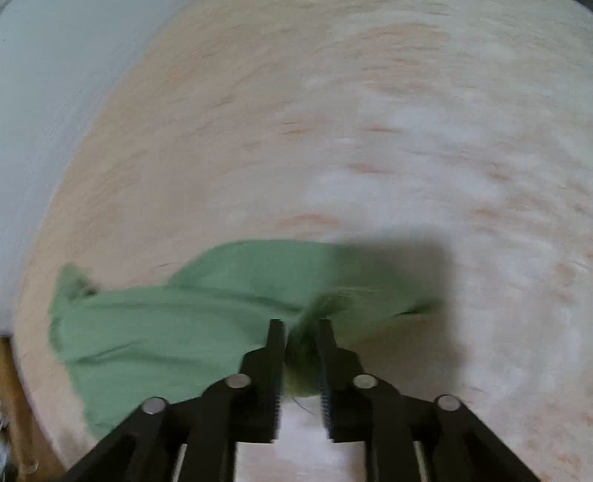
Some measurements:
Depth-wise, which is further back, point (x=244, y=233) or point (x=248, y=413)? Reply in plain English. Looks like point (x=244, y=233).
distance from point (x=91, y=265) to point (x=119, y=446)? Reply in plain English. My estimate is 44.8 cm.
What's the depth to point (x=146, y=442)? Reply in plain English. Point (x=146, y=442) sits about 4.3 cm away.
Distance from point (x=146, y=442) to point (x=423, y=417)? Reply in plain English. Around 6.5 cm, point to point.
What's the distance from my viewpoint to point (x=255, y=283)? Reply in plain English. Point (x=255, y=283) sits about 20.8 cm away.
